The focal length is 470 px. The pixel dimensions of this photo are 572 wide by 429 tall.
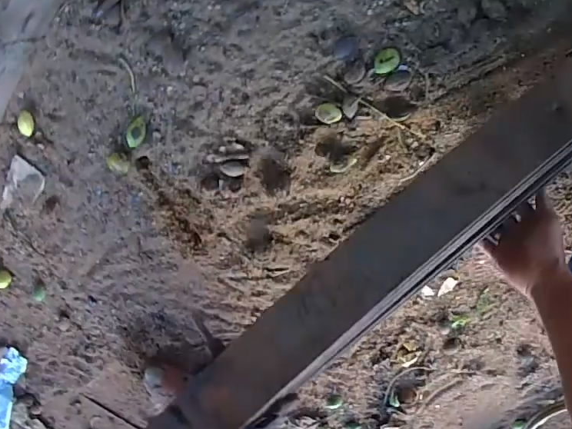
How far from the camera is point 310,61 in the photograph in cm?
54.1

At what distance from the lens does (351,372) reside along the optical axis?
0.734 m

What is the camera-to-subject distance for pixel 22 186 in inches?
24.66

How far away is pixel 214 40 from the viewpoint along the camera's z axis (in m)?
0.536

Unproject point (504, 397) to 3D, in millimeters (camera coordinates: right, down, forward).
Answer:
(393, 333, 750)

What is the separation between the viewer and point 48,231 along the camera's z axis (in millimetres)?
653

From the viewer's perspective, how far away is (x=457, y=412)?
2.524ft

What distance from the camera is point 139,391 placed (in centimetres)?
78.8

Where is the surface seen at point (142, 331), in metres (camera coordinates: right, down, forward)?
(-0.237, 0.172, 0.722)

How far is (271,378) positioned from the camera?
0.409 meters

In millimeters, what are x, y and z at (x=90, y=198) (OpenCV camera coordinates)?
(-279, -35, 630)

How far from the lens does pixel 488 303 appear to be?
0.662 meters
